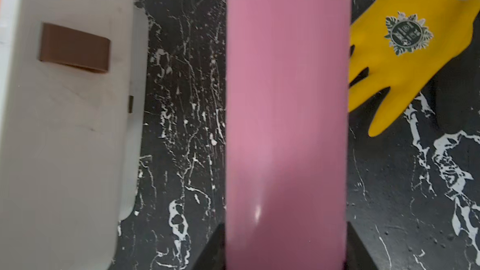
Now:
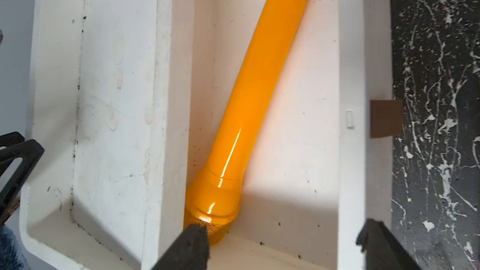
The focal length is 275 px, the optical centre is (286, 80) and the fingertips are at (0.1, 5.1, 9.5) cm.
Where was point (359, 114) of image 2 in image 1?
[9, 27]
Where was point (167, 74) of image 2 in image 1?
out of view
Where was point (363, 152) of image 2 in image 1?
[10, 64]
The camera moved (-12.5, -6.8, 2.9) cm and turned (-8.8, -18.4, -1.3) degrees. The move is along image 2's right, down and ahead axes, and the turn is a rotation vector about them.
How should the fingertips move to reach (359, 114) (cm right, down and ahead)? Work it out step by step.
Same point in image 1: (9, 27)
Lens distortion: small
Without the rotation = (9, 27) rotated by (8.8, 18.4, 1.3) degrees = (142, -6)
Parallax in x = 142 - 359 = -217 px
Pixels from centre = 142 - 286 = -144 px
Depth = (focal length × move right - pixels from centre × move ahead) / parallax = (275 × (-12.5) - (-144) × 2.9) / (-217) = (-3437.5 - (-417.6)) / (-217) = -3019.9 / (-217) = 13.9 cm
Right of the camera = (x - centre x) × depth / focal length = (359 - 286) × 13.9 / 275 = 3.7 cm
Down from the camera = (y - centre y) × depth / focal length = (114 - 80) × 13.9 / 275 = 1.7 cm
From the fingertips = (right, down, depth) - fingertips = (3.7, 1.7, 13.9) - (0.1, 5.1, 9.5) = (3.6, -3.4, 4.4) cm
Between the fingers? no
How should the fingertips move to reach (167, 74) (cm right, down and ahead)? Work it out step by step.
Same point in image 1: out of view, so can't triangulate
Depth by eye ≈ 18.9 cm
Right of the camera = (x - centre x) × depth / focal length = (167 - 286) × 18.9 / 275 = -8.2 cm
Down from the camera = (y - centre y) × depth / focal length = (74 - 80) × 18.9 / 275 = -0.4 cm
From the fingertips = (right, down, depth) - fingertips = (-8.2, -0.4, 18.9) - (0.1, 5.1, 9.5) = (-8.3, -5.5, 9.4) cm
Between the fingers? no
